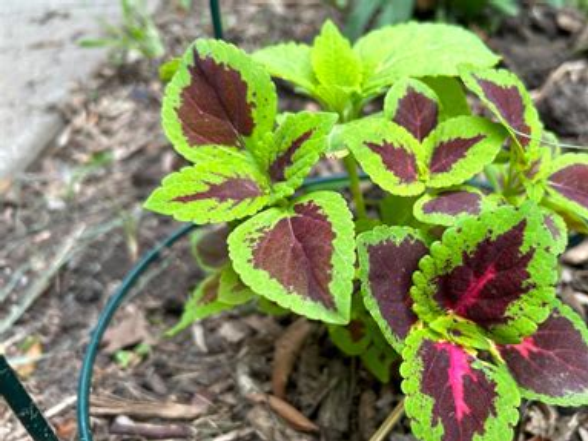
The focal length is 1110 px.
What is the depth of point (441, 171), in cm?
48.4
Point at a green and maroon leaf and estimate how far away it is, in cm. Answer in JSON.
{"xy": [458, 407], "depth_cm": 45.5}
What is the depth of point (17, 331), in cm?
62.1
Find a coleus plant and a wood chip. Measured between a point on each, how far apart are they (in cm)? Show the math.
Coleus plant: pixel (422, 229), depth: about 49.5 cm
Wood chip: pixel (284, 412), depth: about 56.4 cm
Difference across the image: about 11.2 cm
Depth difference = 56.4 - 49.5 = 6.9 cm
Straight-line distance = sqrt(difference across the image^2 + depth difference^2) = sqrt(11.2^2 + 6.9^2) = 13.2 cm
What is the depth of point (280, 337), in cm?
59.5
